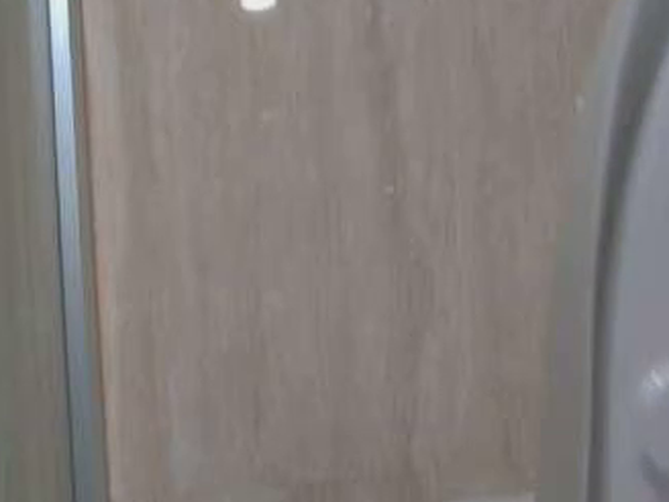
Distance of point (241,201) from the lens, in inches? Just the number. 31.5
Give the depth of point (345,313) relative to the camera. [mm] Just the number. 786
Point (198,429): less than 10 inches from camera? No.
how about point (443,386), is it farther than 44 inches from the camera No.
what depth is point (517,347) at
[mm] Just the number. 788
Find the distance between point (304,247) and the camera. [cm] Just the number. 79.5
